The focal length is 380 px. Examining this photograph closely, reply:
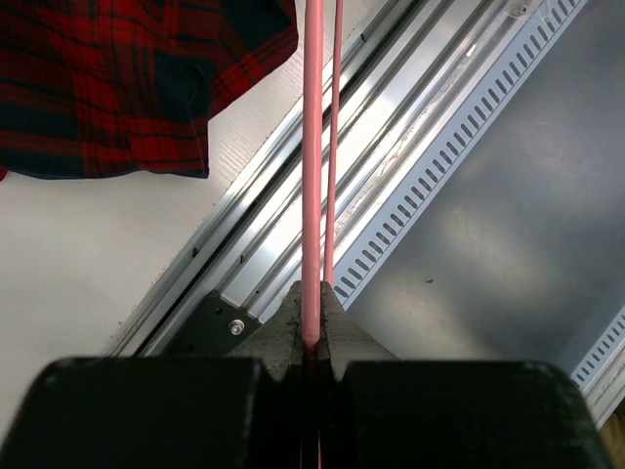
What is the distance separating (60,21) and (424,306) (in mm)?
365

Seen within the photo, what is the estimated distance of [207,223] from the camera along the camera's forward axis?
311 mm

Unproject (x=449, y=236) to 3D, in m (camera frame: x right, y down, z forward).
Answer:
(0.141, 0.002, 0.387)

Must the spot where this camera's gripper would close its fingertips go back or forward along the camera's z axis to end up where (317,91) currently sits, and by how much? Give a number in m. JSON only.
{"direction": "back", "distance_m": 0.066}

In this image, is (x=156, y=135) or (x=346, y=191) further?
(x=346, y=191)

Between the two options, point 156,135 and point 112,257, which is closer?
point 156,135

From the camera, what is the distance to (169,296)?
0.317 meters

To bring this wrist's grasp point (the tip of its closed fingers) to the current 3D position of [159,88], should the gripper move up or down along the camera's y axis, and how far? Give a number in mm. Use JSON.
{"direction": "up", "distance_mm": 91}

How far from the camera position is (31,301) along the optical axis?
0.278 meters

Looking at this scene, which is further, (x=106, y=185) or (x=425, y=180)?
(x=425, y=180)

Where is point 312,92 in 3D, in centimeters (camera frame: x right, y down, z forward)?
(0.0, -3.2, 8.3)

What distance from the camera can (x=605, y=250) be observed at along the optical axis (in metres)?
0.459

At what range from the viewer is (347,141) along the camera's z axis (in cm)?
33.6

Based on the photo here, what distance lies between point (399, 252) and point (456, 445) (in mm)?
354

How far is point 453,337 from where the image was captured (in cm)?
41.3

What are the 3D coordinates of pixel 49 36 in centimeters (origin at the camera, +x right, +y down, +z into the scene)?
(-13.0, -9.8, 18.5)

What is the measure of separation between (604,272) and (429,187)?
0.289 meters

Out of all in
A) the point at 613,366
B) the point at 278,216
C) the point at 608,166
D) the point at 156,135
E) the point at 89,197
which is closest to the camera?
the point at 156,135

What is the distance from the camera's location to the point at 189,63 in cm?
25.1

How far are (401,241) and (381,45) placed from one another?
0.180 meters

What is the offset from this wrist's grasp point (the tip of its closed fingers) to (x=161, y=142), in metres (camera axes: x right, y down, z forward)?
(-0.082, -0.069, 0.059)

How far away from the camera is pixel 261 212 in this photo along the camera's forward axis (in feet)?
1.061

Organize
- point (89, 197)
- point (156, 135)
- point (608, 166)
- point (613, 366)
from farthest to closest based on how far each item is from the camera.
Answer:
point (613, 366), point (608, 166), point (89, 197), point (156, 135)

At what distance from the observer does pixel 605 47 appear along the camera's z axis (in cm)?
39.6

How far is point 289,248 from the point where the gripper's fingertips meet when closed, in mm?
192

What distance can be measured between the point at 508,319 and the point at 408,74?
296 millimetres

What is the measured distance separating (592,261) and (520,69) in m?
0.254
